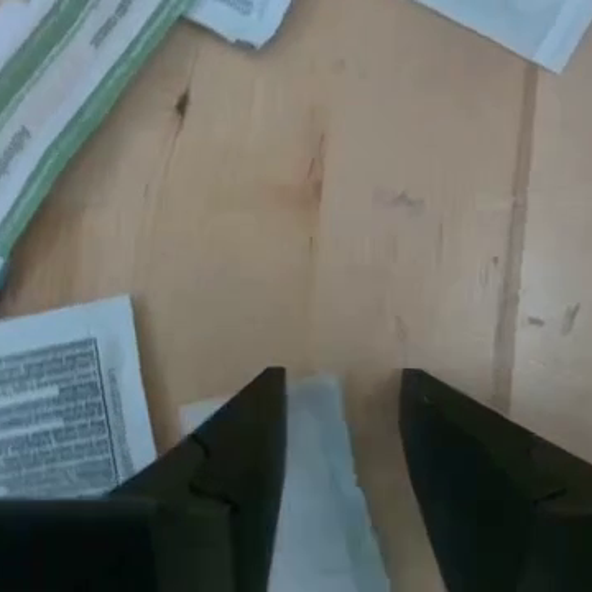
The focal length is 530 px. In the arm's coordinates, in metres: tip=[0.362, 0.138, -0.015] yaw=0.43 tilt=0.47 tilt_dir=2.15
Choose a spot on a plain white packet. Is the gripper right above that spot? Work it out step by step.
Plain white packet: pixel (321, 477)
Spot straight below the gripper: (350, 385)
Gap right in the picture ≈ -0.007 m
Gap up in the picture ≈ -0.019 m
Picture right, in the arm's axes = (cos(yaw), sin(yaw)) = (cos(0.43), sin(0.43)) = (0.909, 0.417)
Picture up, in the arm's axes = (-sin(yaw), cos(yaw)) = (-0.417, 0.909)
Move = gap right × picture right + gap up × picture up = -0.007 × (0.909, 0.417) + (-0.019) × (-0.417, 0.909) = (0.002, -0.020) m
Goal = tip + move = (0.362, 0.138) + (0.002, -0.020) = (0.364, 0.118) m
Length of the move = √(0.002² + (-0.020)²) = 0.02010 m
Lined up (within 0.02 m)? 0.02010 ≥ 0.02, so no
